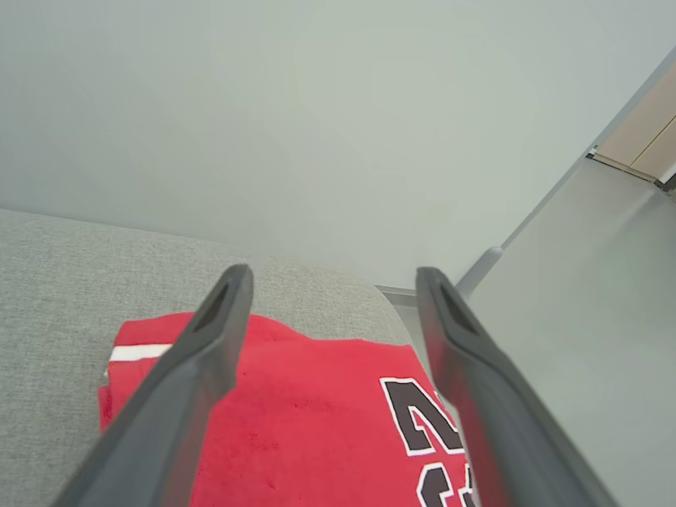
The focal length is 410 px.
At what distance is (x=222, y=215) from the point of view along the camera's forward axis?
2.203 ft

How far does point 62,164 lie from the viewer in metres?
0.545

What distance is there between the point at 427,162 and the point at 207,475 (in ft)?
2.021

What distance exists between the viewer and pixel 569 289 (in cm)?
160.3

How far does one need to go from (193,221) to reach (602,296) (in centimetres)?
166.6

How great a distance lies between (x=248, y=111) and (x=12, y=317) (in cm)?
40.6

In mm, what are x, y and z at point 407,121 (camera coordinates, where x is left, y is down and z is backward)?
(-108, -202, -637)

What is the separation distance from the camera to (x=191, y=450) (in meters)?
0.072

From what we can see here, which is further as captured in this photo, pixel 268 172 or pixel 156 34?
pixel 268 172

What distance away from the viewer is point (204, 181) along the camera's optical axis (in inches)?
24.33

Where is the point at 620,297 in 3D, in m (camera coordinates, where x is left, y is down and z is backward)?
(-1.173, 0.183, -1.757)

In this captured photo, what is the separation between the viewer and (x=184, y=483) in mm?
69

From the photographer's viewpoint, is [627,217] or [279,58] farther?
[627,217]

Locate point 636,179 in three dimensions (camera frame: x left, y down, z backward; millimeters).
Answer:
(-2432, -604, -3420)

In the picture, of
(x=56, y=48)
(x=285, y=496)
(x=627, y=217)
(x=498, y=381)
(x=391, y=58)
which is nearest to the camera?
(x=498, y=381)

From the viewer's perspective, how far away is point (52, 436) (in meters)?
0.204

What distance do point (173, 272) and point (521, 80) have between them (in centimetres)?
58.6

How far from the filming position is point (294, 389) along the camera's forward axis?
0.732 ft

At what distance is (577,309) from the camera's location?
4.989ft

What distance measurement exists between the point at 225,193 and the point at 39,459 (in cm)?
49.0

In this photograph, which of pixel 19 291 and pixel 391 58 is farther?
pixel 391 58

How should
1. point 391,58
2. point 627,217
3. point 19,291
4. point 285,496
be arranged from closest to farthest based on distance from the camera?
point 285,496
point 19,291
point 391,58
point 627,217

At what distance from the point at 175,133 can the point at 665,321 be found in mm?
2059
